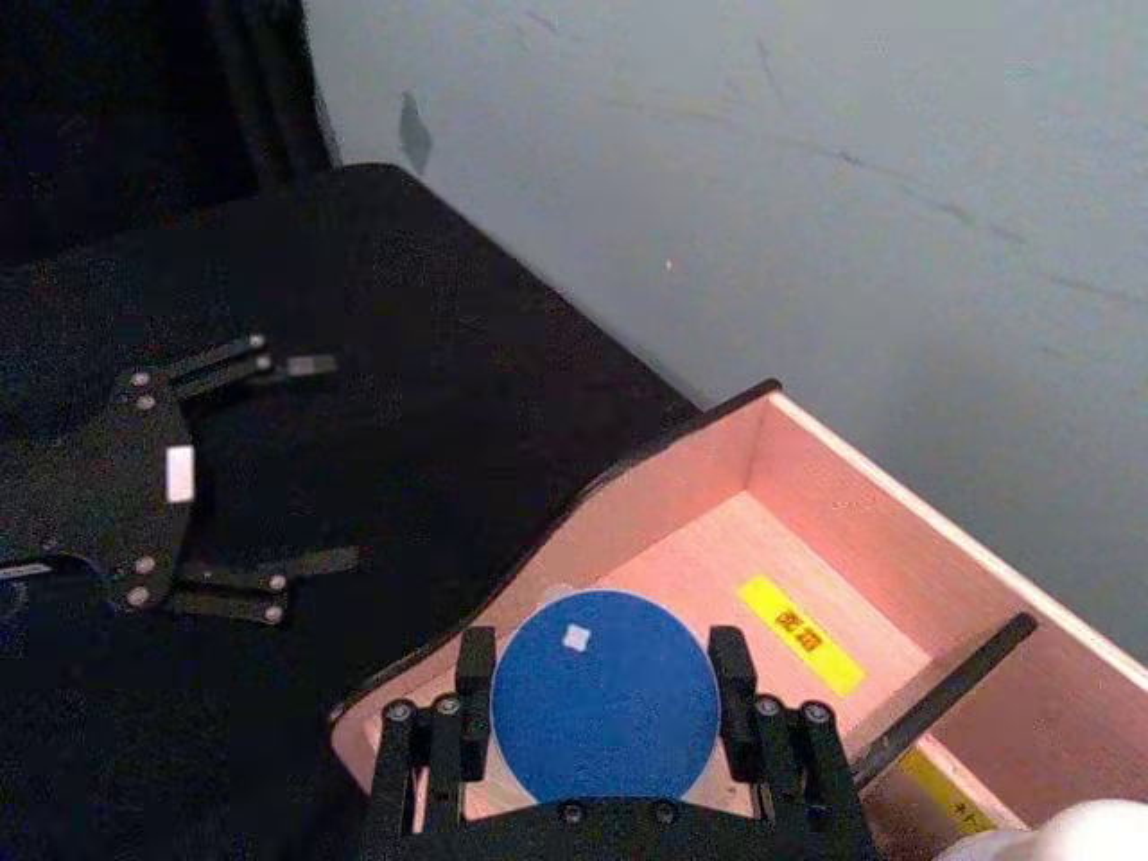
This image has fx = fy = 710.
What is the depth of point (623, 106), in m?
0.389
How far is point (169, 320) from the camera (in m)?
0.524
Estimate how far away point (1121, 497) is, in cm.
26.1
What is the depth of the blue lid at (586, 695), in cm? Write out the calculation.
Actual span ≈ 4.8 cm
Endpoints: (493, 700), (715, 690)
Apparent span = √((715 - 493)² + (700 - 690)²) = 222 px
Depth = focal length · actual span / apparent span = 710 · 4.8 / 222 = 15.4 cm
